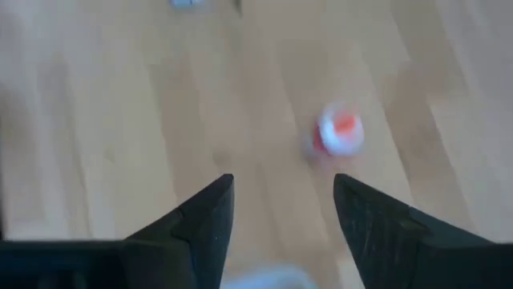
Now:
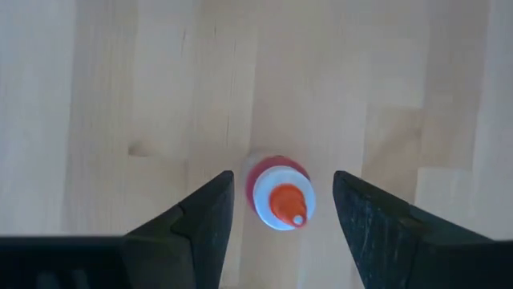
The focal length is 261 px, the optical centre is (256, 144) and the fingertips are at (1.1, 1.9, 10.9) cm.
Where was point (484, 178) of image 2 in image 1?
[483, 95]
